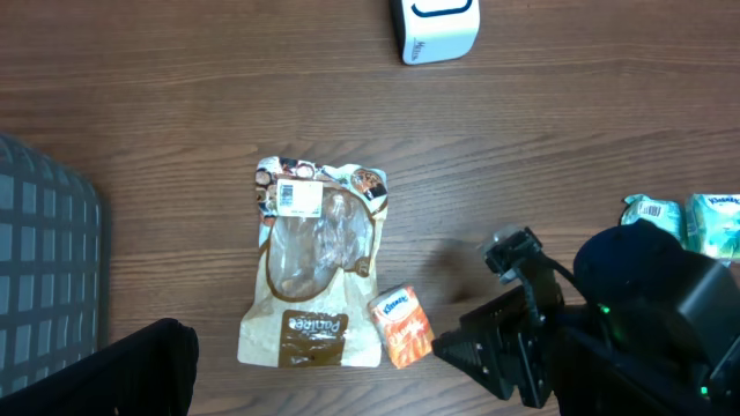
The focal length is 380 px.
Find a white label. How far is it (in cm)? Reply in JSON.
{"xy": [298, 192], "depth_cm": 41.0}
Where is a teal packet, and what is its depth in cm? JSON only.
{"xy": [659, 212], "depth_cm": 44.6}
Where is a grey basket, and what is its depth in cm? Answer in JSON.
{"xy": [52, 208], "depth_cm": 31.4}
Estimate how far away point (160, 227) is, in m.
0.42
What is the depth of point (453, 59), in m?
0.48
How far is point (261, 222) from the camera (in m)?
0.42
